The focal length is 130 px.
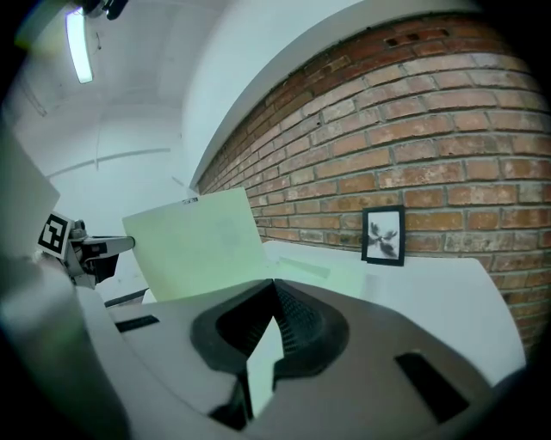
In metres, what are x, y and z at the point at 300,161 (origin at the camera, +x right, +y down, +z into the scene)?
(0.094, -0.211, 0.461)

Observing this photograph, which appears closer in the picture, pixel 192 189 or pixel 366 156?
pixel 366 156

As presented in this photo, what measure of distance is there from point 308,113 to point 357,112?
0.575 ft

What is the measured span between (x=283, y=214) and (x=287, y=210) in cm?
3.1

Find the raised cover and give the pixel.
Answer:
[202, 245]

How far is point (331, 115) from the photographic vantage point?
1.088 feet

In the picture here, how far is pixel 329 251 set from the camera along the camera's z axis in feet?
1.40

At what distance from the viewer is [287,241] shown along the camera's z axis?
61.3cm

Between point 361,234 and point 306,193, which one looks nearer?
point 361,234

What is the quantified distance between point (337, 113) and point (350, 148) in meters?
0.12

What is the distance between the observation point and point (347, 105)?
0.942ft

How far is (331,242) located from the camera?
438 mm

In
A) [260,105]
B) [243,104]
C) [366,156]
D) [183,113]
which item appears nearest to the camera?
[366,156]

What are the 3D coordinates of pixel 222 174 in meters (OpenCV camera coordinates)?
(-0.449, -0.357, 1.020)

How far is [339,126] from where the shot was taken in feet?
1.07

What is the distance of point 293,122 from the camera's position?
0.44 m

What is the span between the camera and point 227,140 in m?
0.84

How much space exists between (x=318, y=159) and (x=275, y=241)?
1.421 feet
